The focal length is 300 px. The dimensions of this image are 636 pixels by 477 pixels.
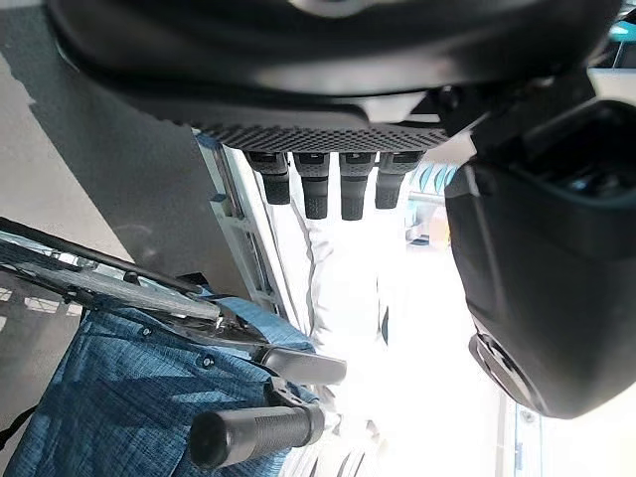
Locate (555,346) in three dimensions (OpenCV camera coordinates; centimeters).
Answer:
(4.9, 2.2, 6.6)

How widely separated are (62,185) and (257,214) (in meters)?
0.515

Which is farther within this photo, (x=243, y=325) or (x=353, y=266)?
(x=353, y=266)

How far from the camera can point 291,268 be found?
0.692m

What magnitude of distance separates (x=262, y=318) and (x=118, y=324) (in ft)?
1.038

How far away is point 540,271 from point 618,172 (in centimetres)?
2.1

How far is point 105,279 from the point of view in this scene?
38.6 cm

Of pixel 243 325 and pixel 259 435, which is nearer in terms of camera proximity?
pixel 259 435

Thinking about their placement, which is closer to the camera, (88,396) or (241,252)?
(88,396)

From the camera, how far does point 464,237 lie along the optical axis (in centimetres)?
7.1

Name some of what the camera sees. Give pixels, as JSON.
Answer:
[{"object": "blue cloth", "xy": [120, 398]}]

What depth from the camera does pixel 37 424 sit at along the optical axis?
0.402 meters

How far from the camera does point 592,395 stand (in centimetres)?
6.9

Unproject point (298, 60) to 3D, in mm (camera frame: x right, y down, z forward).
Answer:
(-6, -31, 50)

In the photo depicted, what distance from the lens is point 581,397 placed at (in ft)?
0.229

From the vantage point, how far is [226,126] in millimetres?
64

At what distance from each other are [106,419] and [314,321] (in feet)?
1.698

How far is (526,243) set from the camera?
0.060 meters
